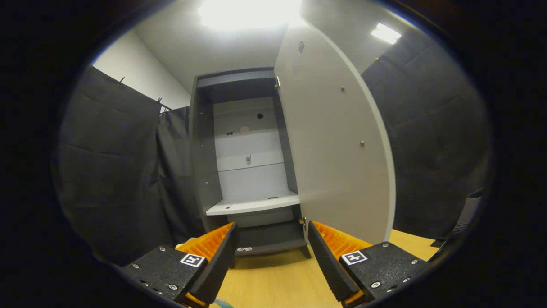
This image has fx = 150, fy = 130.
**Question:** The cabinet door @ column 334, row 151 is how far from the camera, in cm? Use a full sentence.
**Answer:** The distance from the camera to the cabinet door @ column 334, row 151 is 24.2 cm.

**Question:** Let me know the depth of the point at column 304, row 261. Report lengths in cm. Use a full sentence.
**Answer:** The point at column 304, row 261 lies at roughly 40.5 cm from the camera.

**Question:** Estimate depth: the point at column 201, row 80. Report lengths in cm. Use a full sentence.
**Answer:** The z-distance from the camera to the point at column 201, row 80 is 48.8 cm.

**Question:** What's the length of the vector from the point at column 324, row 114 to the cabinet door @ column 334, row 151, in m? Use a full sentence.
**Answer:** The direct distance between the point at column 324, row 114 and the cabinet door @ column 334, row 151 works out to 0.081 m.

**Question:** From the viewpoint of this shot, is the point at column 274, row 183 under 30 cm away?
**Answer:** No.

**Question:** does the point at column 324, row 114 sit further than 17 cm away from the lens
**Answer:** Yes.

